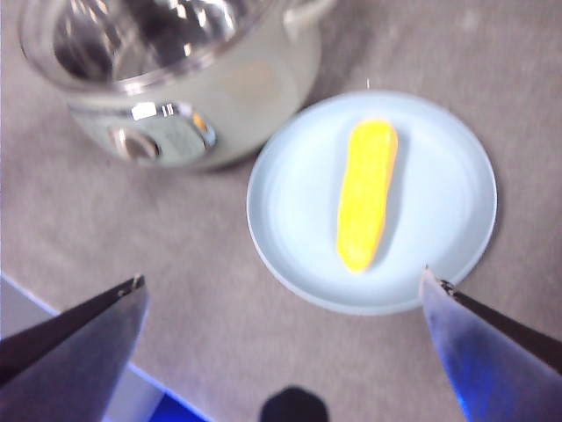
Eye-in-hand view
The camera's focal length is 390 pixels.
Query: To land on the lid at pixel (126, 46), should the yellow corn move up or down on screen?
Result: up
Query: Is a finger opening of 9 centimetres wide enough for the yellow corn?
Result: Yes
Query: Which way in the image, up or down, should the robot move the lid to put it at the plate at pixel (442, 206)?
Result: down
Query: Is the plate at pixel (442, 206) thinner than 10 centimetres in width?
Result: No
Query: To get to the yellow corn, must the shiny pot at pixel (172, 83) move right or left in the picture?
Result: right
Query: left or right: which way does the plate at pixel (442, 206) go to reach the lid?
Result: left
Query: Determine whether the plate at pixel (442, 206) is down or up from the shiny pot at pixel (172, 83) in the image.
Result: down
Query: which direction in depth does the lid travel to get to the shiny pot at pixel (172, 83): farther from the camera or closer to it?
Result: closer
